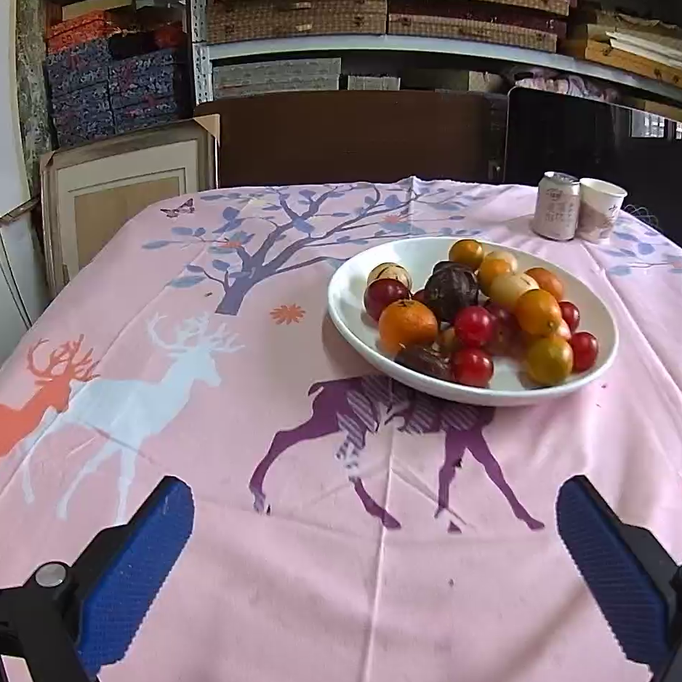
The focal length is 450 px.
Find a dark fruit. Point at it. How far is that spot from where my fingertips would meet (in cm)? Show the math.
Where the fingertips would meet: at (373, 474), depth ≈ 13.1 cm
Dark fruit: at (382, 294), depth ≈ 37.3 cm
Forward = object depth - fingertip depth = 37.3 - 13.1 = 24.2 cm
Right of the fingertips ≈ 0.7 cm
Down from the fingertips ≈ -8.8 cm
Straight-line distance = √(forward² + right² + down²) = √(24.2² + 0.7² + (-8.8)²) = 25.8 cm
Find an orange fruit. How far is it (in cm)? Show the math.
Pixel: (406, 323)
Opposite edges: (379, 332), (435, 316)
Size in the image = √((435 - 379)² + (332 - 316)²) = 58 px
Real size ≈ 4.4 cm
Distance = focal length · real size / size in the image = 450 · 4.4 / 58 = 34.1 cm
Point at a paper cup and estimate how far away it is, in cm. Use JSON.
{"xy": [604, 198], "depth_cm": 54.5}
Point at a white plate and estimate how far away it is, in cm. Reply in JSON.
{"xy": [418, 254], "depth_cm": 46.6}
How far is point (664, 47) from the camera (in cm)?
100.4
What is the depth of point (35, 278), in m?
1.231
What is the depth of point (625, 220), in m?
0.665
